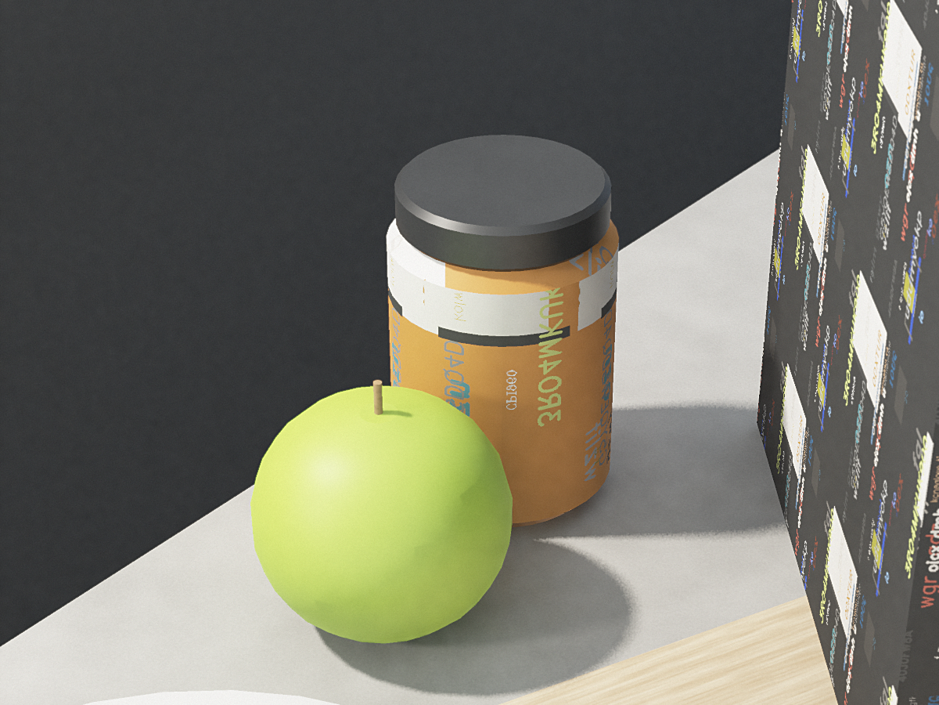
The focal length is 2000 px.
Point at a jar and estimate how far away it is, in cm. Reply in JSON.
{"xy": [511, 306], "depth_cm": 59.1}
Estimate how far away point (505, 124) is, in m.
1.124
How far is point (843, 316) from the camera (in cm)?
54.8
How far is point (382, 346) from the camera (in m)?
1.102
